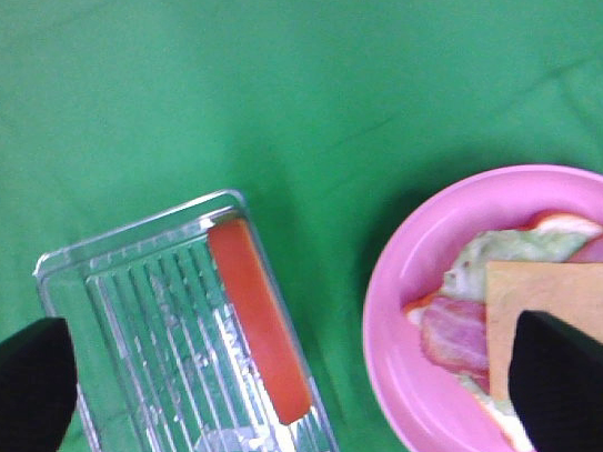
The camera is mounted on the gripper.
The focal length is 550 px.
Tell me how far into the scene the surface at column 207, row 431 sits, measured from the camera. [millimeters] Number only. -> 366
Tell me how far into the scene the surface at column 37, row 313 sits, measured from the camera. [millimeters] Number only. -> 376
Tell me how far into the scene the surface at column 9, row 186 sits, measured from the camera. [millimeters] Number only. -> 381
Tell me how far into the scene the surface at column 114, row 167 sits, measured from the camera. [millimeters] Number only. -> 379
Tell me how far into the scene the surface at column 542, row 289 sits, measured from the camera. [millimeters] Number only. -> 329
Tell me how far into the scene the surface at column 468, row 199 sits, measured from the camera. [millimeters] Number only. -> 352
